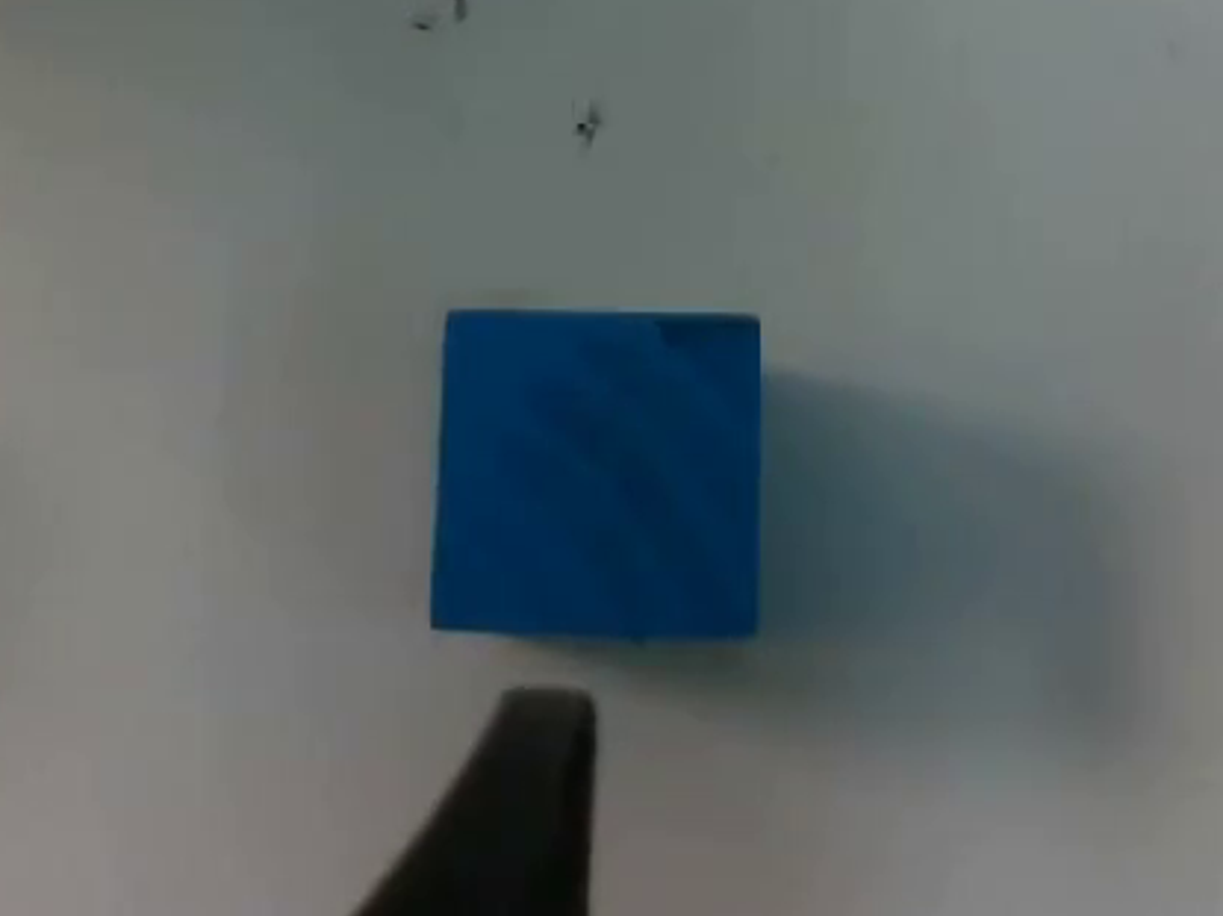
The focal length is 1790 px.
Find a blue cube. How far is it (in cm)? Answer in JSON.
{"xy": [596, 466], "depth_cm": 27.1}
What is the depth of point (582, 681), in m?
0.314
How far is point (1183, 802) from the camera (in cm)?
30.7
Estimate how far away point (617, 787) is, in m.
0.310
